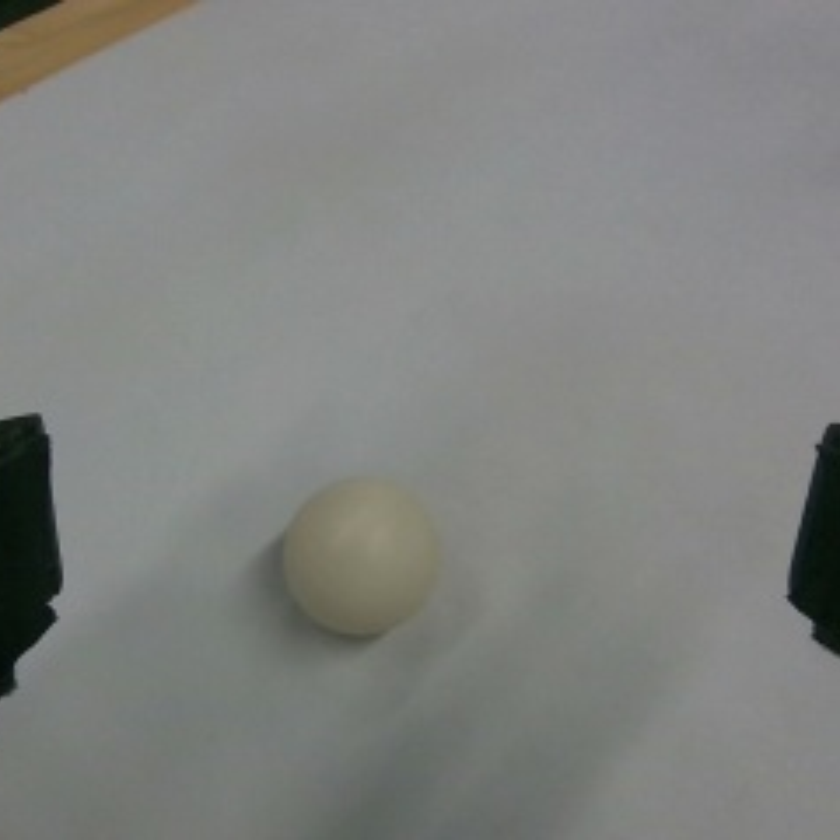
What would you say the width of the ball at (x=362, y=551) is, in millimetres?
39 mm
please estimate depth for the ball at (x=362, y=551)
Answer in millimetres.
184 mm
